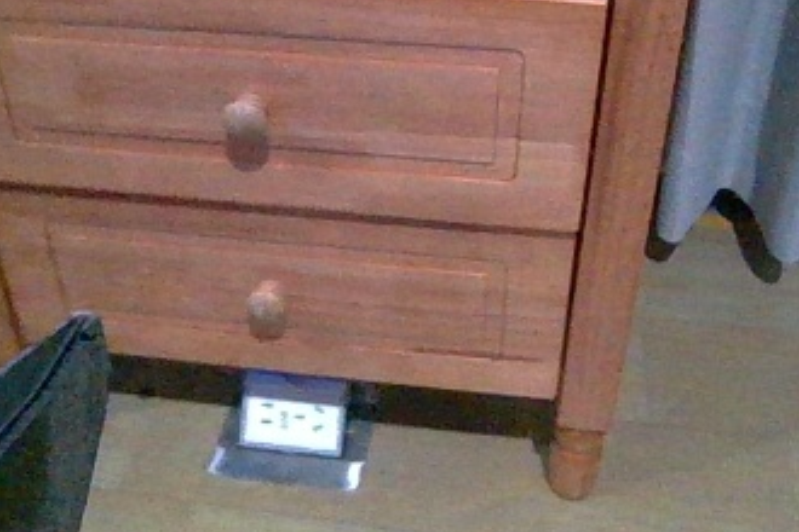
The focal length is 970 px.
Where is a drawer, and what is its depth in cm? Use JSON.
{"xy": [299, 293], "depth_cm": 62.3}
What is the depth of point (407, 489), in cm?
72.0
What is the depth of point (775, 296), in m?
0.899
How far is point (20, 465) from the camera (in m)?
0.081
